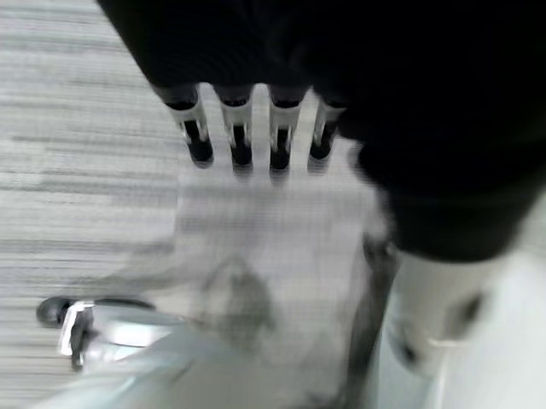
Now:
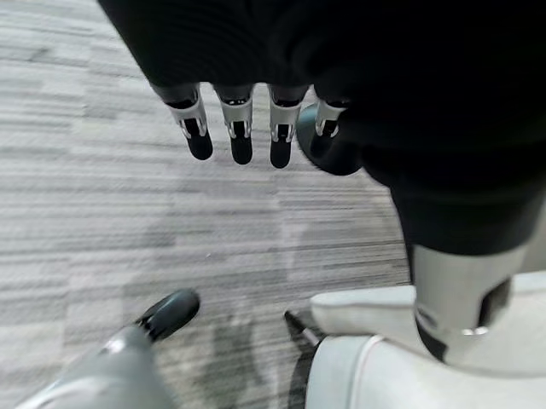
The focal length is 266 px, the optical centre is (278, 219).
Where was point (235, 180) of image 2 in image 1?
hidden
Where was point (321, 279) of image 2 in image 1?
hidden
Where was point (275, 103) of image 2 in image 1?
on the gripper
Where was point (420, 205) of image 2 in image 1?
on the gripper
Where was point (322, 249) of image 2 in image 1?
hidden
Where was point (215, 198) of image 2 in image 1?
hidden
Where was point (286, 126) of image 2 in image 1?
on the gripper
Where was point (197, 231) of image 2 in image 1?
hidden
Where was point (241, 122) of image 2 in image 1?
on the gripper
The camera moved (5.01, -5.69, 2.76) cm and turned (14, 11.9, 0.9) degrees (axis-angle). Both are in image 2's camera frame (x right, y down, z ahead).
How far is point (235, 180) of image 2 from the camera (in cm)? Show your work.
Same point in image 1: hidden, so can't triangulate
Depth ≈ 65.3 cm
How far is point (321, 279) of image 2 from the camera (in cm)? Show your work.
Same point in image 1: hidden, so can't triangulate
Depth ≈ 62.5 cm
